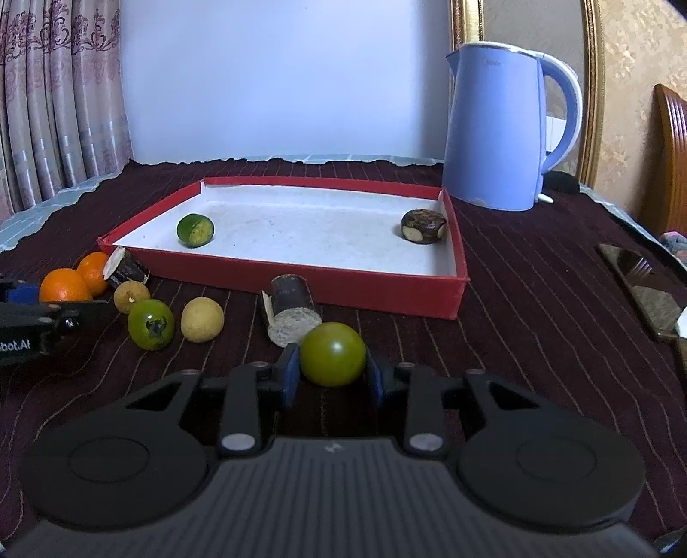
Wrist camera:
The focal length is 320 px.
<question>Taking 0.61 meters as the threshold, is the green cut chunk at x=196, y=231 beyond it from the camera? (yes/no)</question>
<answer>No</answer>
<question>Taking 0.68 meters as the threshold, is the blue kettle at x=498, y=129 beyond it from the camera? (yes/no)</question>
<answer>No</answer>
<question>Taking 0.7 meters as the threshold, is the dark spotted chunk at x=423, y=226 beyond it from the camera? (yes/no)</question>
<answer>No</answer>
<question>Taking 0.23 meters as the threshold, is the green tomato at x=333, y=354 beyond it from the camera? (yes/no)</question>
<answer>No</answer>
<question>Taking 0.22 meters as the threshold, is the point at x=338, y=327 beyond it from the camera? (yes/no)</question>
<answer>No</answer>
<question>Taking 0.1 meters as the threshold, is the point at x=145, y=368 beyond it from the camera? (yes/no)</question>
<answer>Yes</answer>
